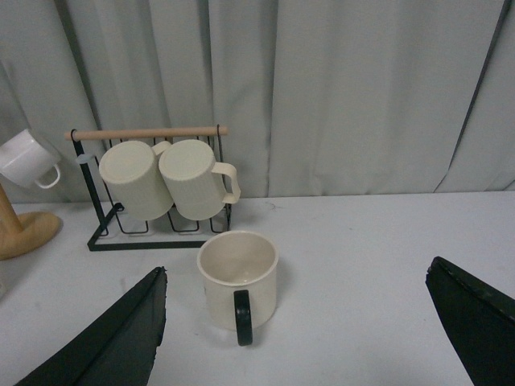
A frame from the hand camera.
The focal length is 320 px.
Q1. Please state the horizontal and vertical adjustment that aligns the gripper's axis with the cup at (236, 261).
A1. 0.037 meters to the left, then 0.224 meters down.

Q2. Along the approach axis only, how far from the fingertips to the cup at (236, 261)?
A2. 0.257 meters.

